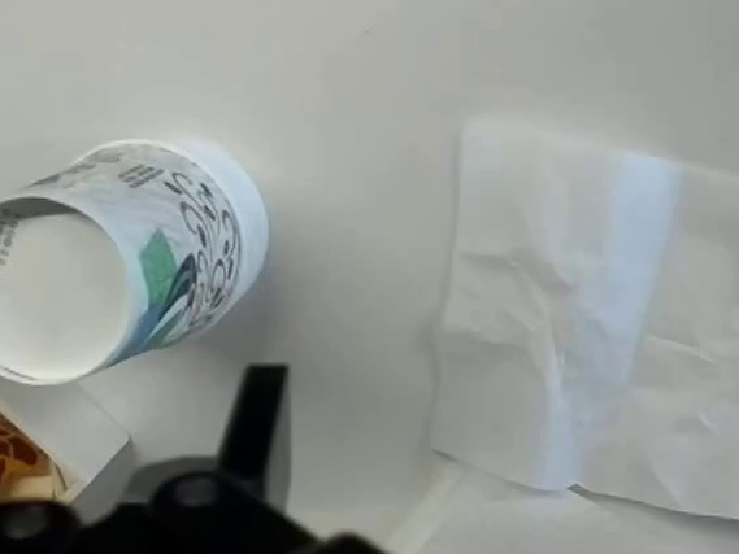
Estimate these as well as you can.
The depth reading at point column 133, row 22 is 440 millimeters.
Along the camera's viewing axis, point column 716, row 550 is 465 millimeters out.
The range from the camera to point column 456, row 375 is 457 millimeters.
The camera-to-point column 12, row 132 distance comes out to 451 millimeters.
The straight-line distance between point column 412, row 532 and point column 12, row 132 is 273 millimeters.
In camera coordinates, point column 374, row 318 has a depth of 456 millimeters.
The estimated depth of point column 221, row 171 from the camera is 412 millimeters.
